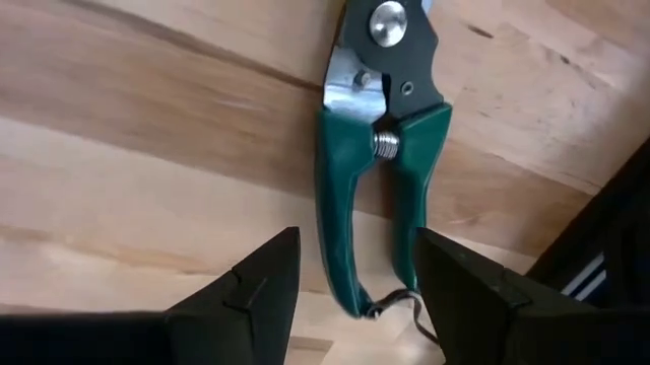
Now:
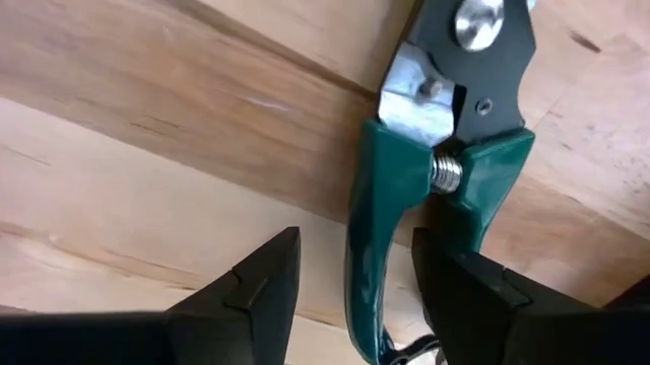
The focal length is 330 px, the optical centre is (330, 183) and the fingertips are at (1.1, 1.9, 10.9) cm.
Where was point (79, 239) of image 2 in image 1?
[91, 238]
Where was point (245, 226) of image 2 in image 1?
[233, 211]
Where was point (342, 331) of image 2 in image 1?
[330, 297]
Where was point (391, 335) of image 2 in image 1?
[366, 289]
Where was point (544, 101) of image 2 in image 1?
[459, 80]
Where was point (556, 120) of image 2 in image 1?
[471, 94]
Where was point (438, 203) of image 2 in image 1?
[383, 168]
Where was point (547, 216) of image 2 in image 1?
[481, 173]
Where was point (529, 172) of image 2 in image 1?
[457, 137]
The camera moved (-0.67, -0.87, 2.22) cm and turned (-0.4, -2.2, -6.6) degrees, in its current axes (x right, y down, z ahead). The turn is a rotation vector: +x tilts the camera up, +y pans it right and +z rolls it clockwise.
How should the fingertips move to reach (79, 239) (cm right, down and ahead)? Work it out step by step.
Match in image 1: (91, 238)
Lens distortion: small
Without the rotation = (91, 238) rotated by (0.4, 2.2, 6.6) degrees = (106, 208)
Shift in y = 208 - 239 = -31 px
Pixels from centre = 208 - 183 = 25 px
Depth = (focal length * move down - pixels from centre * move ahead) / shift = (330 * (-0.87) - 25 * 2.22) / (-31) = (-287.1 - 55.5) / (-31) = -342.6 / (-31) = 11.1 cm
Right of the camera = (x - centre x) * depth / focal length = (79 - 330) * 11.1 / 330 = -8.4 cm
Down from the camera = (y - centre y) * depth / focal length = (239 - 183) * 11.1 / 330 = 1.9 cm
From the fingertips = (right, down, depth) - fingertips = (-8.4, 1.9, 11.1) - (1.1, 1.9, 10.9) = (-9.5, 0.0, 0.2) cm
Would closing now pinch that exact spot? no
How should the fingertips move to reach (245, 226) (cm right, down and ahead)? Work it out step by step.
Match in image 1: (233, 211)
Lens distortion: small
Without the rotation = (233, 211) rotated by (0.4, 2.2, 6.6) degrees = (244, 198)
Shift in y = 198 - 226 = -28 px
Pixels from centre = 198 - 183 = 15 px
Depth = (focal length * move down - pixels from centre * move ahead) / shift = (330 * (-0.87) - 15 * 2.22) / (-28) = (-287.1 - 33.3) / (-28) = -320.4 / (-28) = 11.4 cm
Right of the camera = (x - centre x) * depth / focal length = (245 - 330) * 11.4 / 330 = -2.9 cm
Down from the camera = (y - centre y) * depth / focal length = (226 - 183) * 11.4 / 330 = 1.5 cm
From the fingertips = (right, down, depth) - fingertips = (-2.9, 1.5, 11.4) - (1.1, 1.9, 10.9) = (-4.0, -0.4, 0.5) cm
Would closing now pinch that exact spot? maybe
